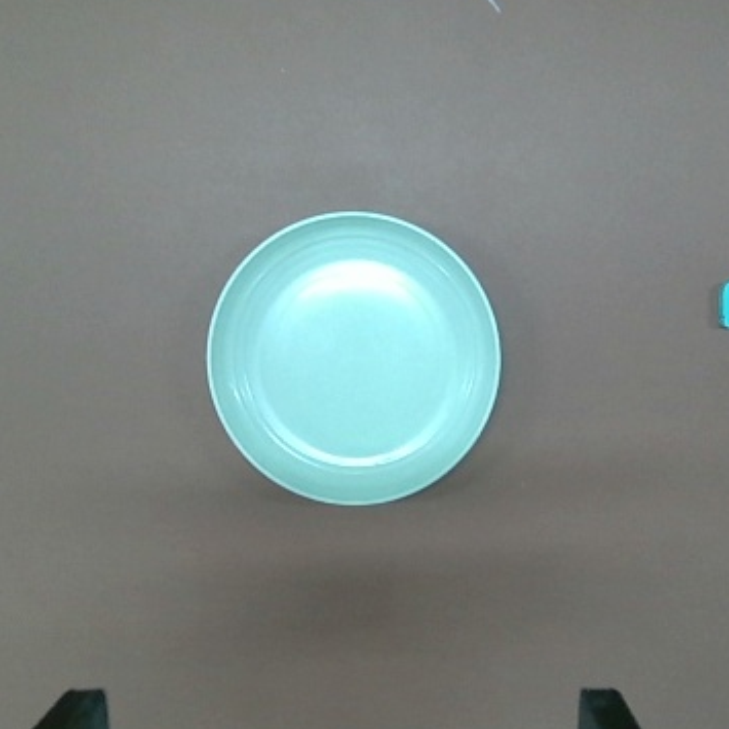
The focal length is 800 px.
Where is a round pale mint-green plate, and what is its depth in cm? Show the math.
Pixel: (352, 335)
Edge pixels: (208, 358), (500, 358)
Size in the image = 500 - 208 = 292 px
Physical size: about 19.6 cm
Depth = focal length * physical size / size in the image = 800 * 19.6 / 292 = 53.7 cm
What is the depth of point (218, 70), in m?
0.53
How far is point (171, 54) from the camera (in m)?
0.53
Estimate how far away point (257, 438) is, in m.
0.55
